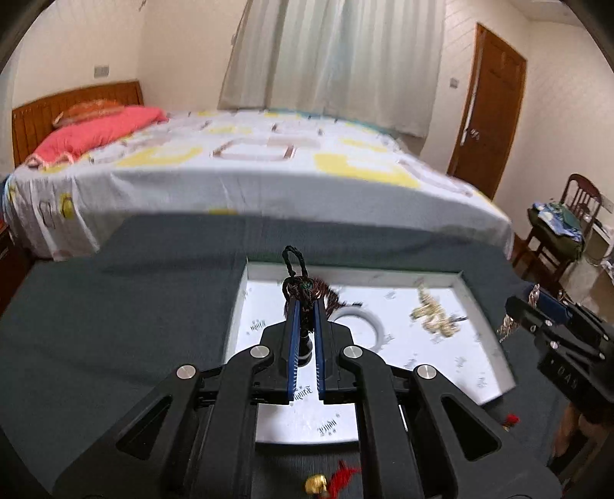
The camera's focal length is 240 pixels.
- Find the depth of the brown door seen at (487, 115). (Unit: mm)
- Around 1469 mm
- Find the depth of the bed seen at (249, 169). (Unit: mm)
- Around 466 mm
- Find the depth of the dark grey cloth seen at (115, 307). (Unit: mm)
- Around 221 mm
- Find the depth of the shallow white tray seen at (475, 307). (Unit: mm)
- Around 274 mm
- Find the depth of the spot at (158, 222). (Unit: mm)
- Around 407 mm
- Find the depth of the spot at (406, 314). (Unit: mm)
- Around 285 mm
